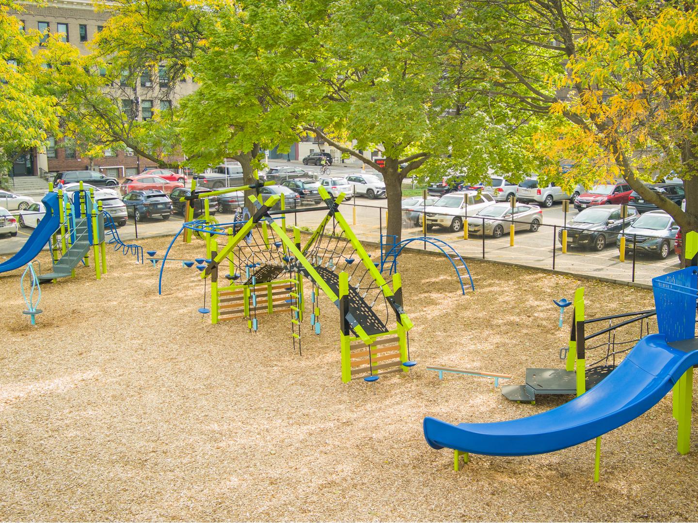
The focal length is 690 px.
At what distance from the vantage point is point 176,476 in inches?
343

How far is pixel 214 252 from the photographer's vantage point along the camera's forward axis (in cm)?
1569

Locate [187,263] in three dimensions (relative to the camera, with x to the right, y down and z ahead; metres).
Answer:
(-3.93, 0.05, 16.98)

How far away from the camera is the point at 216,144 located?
71.7 feet

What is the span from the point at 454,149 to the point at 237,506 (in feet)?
37.9

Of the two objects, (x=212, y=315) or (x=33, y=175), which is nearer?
(x=212, y=315)

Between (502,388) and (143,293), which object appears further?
(143,293)

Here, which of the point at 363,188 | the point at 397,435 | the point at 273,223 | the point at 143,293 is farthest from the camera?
the point at 363,188

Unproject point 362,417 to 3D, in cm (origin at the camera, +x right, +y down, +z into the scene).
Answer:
(21, 236, 1038)

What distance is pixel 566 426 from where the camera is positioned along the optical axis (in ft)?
25.3

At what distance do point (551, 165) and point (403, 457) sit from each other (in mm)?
9976

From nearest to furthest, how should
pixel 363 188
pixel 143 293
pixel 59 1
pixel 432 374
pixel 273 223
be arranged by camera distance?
pixel 432 374, pixel 273 223, pixel 143 293, pixel 363 188, pixel 59 1

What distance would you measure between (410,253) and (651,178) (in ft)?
31.0

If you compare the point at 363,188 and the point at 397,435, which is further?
the point at 363,188

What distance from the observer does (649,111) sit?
13428 mm

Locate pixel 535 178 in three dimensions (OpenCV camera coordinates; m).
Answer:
(11.02, -4.91, 40.07)

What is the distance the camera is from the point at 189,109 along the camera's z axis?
844 inches

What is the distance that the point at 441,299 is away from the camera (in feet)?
57.1

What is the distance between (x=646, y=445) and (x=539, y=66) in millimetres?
12629

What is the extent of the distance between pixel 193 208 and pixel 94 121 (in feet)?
19.9

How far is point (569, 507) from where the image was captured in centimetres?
761

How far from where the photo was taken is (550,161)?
17669mm

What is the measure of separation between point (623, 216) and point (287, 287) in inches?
527
